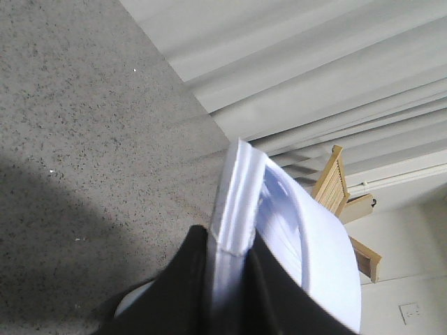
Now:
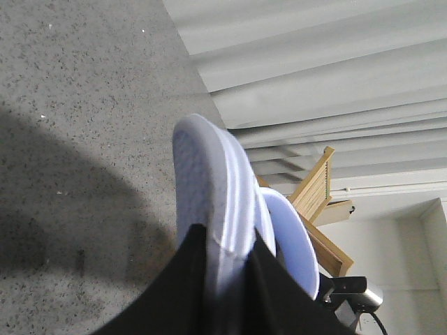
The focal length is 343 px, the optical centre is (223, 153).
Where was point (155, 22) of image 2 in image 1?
[145, 59]
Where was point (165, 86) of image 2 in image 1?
[164, 117]
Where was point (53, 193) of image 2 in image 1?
[72, 241]
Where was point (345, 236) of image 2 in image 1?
[372, 231]
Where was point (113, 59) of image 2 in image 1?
[110, 103]
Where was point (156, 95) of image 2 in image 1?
[157, 128]
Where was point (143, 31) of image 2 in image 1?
[134, 70]
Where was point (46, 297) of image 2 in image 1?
out of view
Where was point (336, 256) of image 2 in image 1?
[363, 253]
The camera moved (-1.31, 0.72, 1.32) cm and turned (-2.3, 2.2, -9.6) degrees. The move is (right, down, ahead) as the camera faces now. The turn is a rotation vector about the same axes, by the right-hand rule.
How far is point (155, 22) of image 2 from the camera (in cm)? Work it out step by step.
In image 1: (145, 59)
Lens distortion: small
Without the rotation = (145, 59) rotated by (2.3, -2.2, 9.6) degrees = (148, 30)
Parallax in y = 30 - 22 = 8 px, too small to triangulate
Depth by eye: about 51.3 cm
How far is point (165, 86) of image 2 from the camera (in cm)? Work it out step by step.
In image 1: (164, 117)
Lens distortion: small
Without the rotation = (164, 117) rotated by (2.3, -2.2, 9.6) degrees = (158, 92)
Parallax in x = 158 - 165 = -7 px, too small to triangulate
Depth by eye: about 52.8 cm
